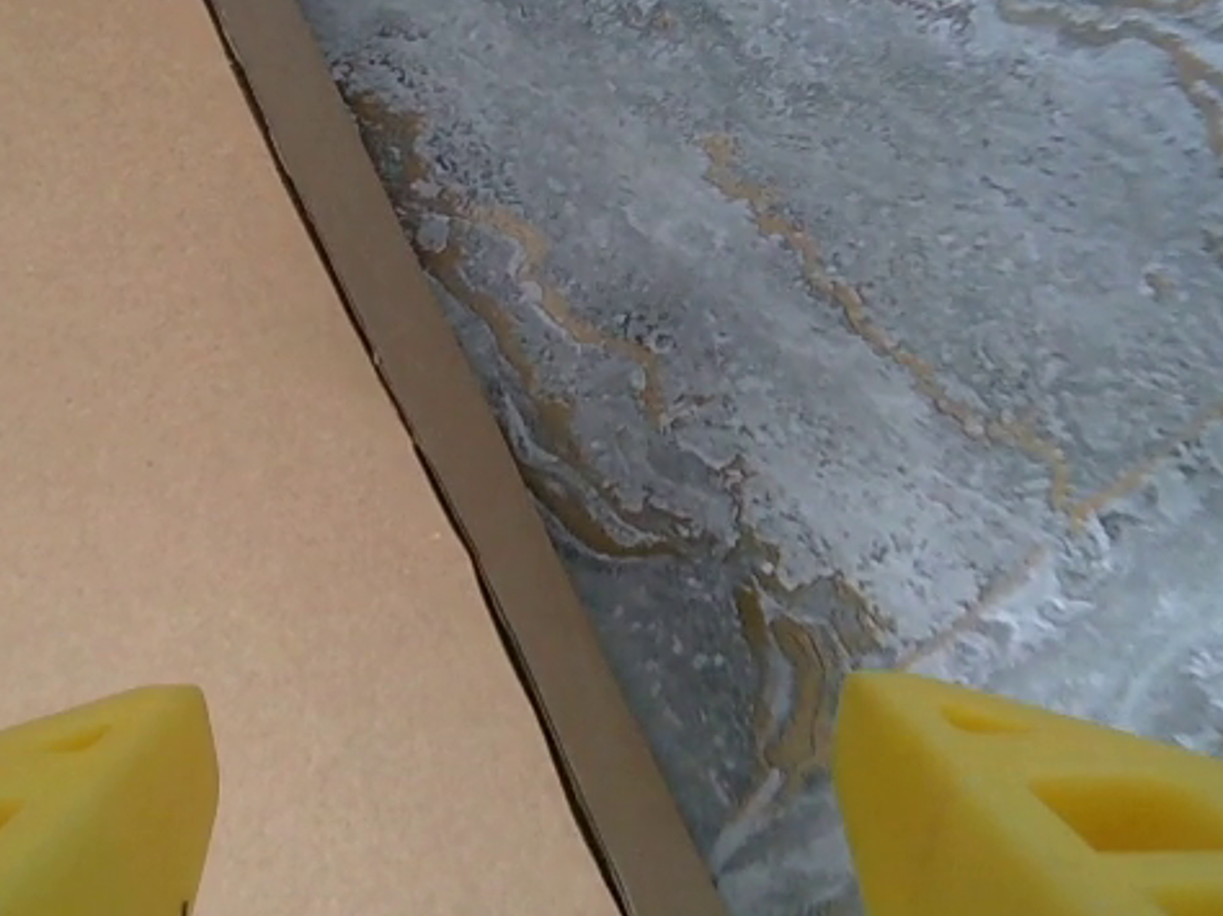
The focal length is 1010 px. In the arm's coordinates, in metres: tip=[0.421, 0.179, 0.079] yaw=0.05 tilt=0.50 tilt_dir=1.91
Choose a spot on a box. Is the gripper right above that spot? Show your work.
Box: at (81, 396)
Going straight down, the gripper lands at: (578, 596)
Offset right in the picture ≈ -0.079 m
Offset up in the picture ≈ 0.031 m
Picture right, in the arm's axes = (cos(yaw), sin(yaw)) = (cos(0.05), sin(0.05)) = (0.999, 0.050)
Picture up, in the arm's axes = (-sin(yaw), cos(yaw)) = (-0.050, 0.999)
Move = offset right * picture right + offset up * picture up = -0.079 * (0.999, 0.050) + 0.031 * (-0.050, 0.999) = (-0.080, 0.027) m
New position = tip + move = (0.421, 0.179) + (-0.080, 0.027) = (0.341, 0.206) m
Length of the move = sqrt((-0.080)^2 + 0.027^2) = 0.084 m
Lined up (within 0.02 m)? 0.084 >= 0.02, so no
